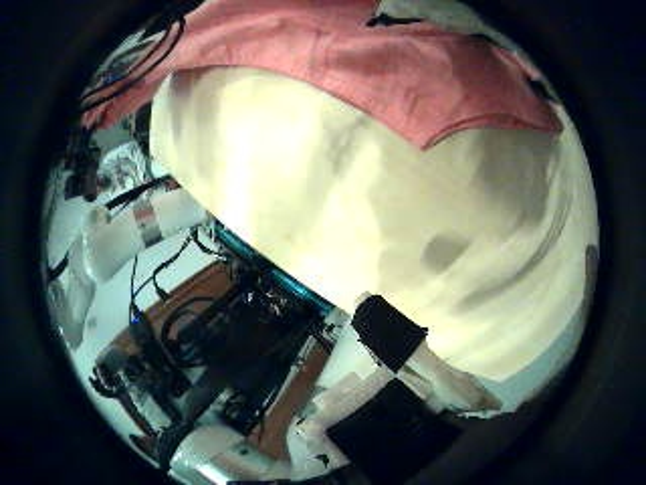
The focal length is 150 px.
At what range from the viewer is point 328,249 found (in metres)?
0.134

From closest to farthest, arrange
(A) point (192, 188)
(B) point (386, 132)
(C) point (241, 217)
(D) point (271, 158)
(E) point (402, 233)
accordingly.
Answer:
1. (B) point (386, 132)
2. (E) point (402, 233)
3. (D) point (271, 158)
4. (C) point (241, 217)
5. (A) point (192, 188)

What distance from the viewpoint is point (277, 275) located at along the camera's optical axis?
28.3 cm

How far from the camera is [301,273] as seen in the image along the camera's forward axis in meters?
0.168

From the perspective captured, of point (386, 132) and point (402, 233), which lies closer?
point (386, 132)

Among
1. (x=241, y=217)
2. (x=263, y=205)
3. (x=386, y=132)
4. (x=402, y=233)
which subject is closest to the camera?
(x=386, y=132)

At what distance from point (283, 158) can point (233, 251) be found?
303 millimetres

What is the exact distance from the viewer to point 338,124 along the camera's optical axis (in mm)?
84

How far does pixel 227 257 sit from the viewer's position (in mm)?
387

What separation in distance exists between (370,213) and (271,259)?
133 mm

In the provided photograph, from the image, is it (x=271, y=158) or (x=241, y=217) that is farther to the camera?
(x=241, y=217)

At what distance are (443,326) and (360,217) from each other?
0.139 meters

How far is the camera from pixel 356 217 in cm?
10.9

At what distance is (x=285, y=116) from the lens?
0.096m

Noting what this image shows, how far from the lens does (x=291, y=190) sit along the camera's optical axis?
0.125 metres

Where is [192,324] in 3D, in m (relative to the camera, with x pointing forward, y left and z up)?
(0.170, 0.192, -0.133)

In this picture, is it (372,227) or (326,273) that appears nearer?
(372,227)

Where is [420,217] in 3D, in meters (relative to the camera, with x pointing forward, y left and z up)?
(0.087, -0.067, 0.014)

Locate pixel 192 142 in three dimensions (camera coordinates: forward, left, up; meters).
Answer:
(0.167, 0.195, 0.149)

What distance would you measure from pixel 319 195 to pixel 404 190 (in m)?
0.061

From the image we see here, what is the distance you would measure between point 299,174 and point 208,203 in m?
0.184

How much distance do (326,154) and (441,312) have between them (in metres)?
0.165

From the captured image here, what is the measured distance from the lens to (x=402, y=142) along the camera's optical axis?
0.239 feet
